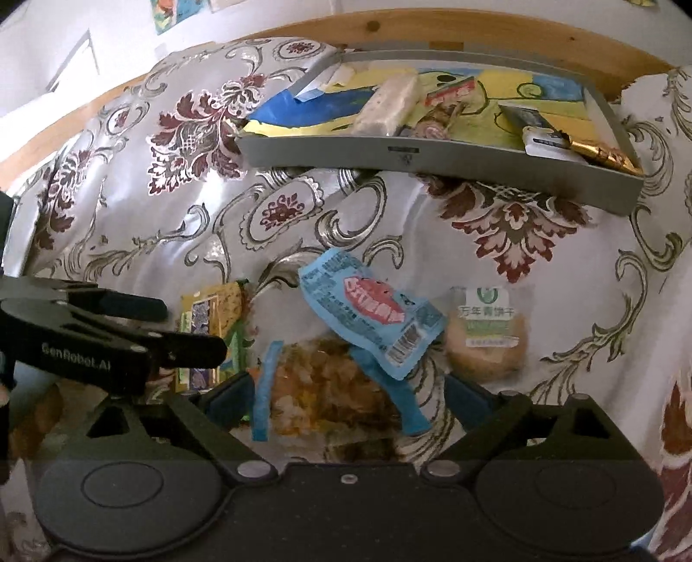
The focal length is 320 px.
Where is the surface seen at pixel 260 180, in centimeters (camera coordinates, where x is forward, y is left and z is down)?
(31.6, 9.4, -12.3)

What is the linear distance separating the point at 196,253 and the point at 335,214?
5.50 inches

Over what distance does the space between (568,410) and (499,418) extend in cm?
2.2

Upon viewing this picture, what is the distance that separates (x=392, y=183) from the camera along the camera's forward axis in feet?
0.769

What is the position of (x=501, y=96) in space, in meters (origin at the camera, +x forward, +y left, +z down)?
(0.291, -0.176, -0.233)

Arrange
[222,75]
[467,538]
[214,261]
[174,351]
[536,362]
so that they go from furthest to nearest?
[222,75], [214,261], [536,362], [174,351], [467,538]

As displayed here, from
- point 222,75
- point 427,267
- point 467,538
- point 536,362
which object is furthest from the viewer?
point 222,75

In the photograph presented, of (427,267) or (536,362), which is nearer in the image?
(536,362)

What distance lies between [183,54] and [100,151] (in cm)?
20.5

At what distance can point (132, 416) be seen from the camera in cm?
6.7

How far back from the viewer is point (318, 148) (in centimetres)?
25.0

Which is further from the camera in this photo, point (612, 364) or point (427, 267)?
point (427, 267)

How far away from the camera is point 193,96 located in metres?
0.329

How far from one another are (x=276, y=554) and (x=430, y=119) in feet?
0.937

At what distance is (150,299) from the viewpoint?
0.225m

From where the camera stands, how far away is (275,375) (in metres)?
0.168

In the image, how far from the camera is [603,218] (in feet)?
0.572

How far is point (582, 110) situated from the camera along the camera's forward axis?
0.252 metres

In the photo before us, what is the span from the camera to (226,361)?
0.199 m

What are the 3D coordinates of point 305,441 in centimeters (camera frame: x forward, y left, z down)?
(14.4, 2.1, 6.9)

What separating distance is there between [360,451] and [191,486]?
0.111 meters

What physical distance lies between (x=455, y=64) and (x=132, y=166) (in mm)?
427

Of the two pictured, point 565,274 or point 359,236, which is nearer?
point 565,274
